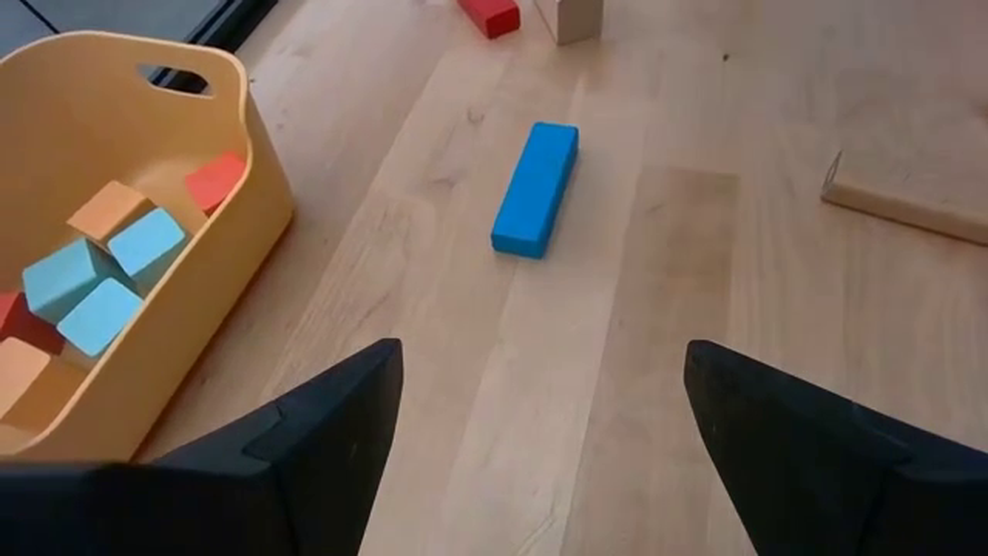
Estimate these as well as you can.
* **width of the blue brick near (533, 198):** 2.6 cm.
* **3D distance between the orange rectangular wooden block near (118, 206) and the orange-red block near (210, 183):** 4.7 cm.
